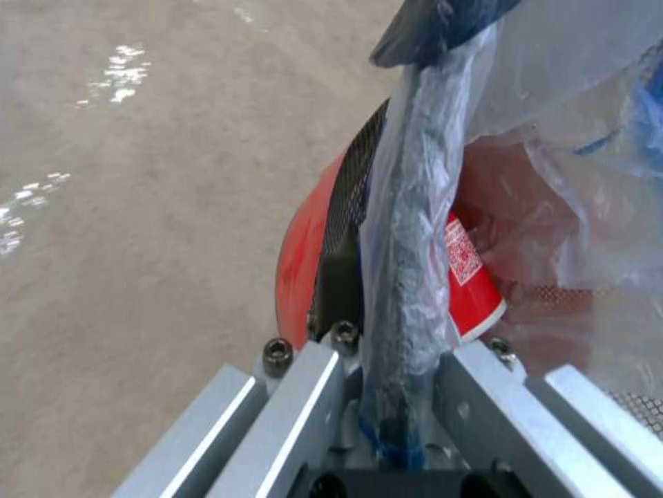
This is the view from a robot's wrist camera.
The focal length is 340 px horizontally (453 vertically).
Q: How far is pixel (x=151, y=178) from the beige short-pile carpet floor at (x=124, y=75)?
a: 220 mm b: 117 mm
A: b
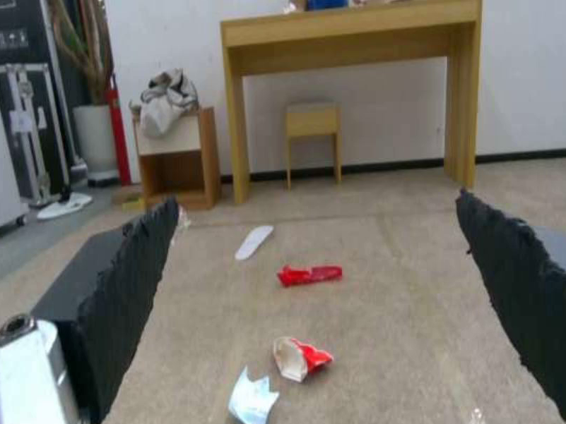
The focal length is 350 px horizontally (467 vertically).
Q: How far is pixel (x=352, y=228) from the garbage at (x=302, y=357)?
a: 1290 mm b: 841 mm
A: b
